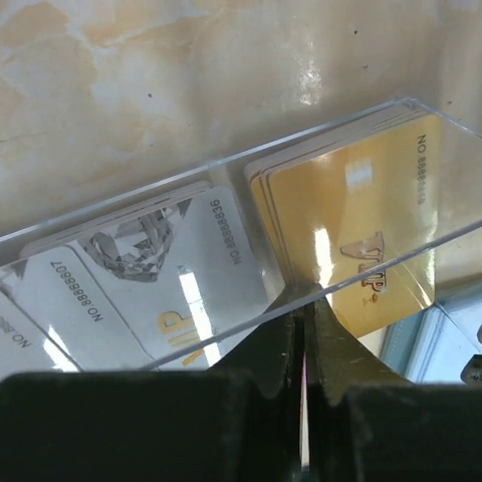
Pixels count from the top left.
1. Quick one: lateral offset from the jaws to the gold VIP card seen at (347, 198) in inches?
right 0.5
2. How much approach distance remains between the fingertips and the gold VIP card seen at (347, 198) in inches? Digits only.
0.6
